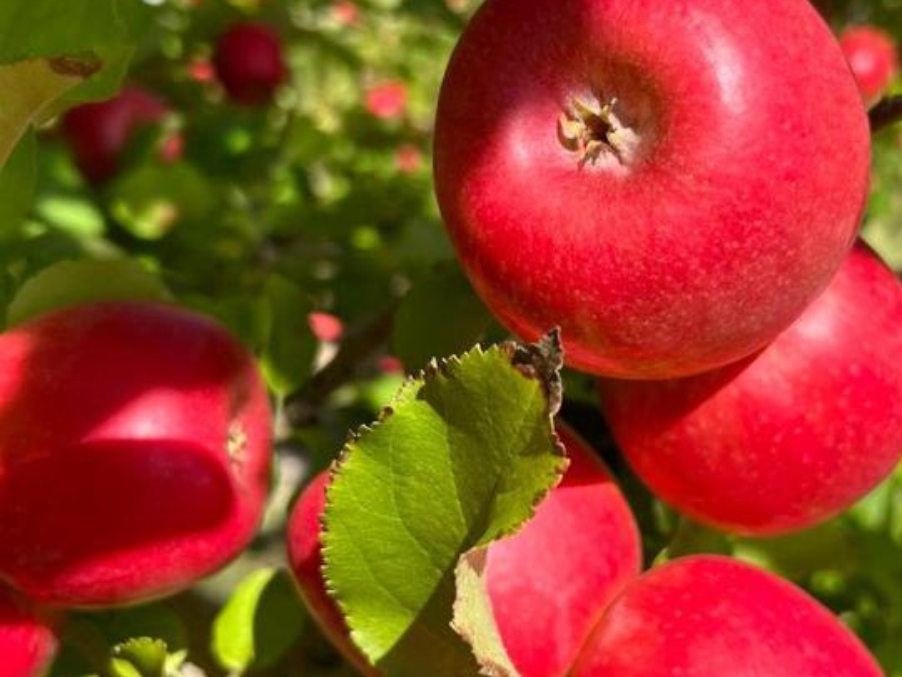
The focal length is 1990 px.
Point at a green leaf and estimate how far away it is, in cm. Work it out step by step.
Location: (435, 512)
Opposite edges: (385, 669), (491, 348)
Size in the image = √((491 - 385)² + (669 - 348)²) = 338 px
Actual size ≈ 5.9 cm
Distance = focal length × actual size / size in the image = 1990 × 5.9 / 338 = 34.7 cm
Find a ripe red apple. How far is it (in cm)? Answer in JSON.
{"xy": [648, 154], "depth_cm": 35.0}
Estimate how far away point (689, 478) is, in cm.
39.9
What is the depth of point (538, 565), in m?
0.383
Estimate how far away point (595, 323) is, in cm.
34.5
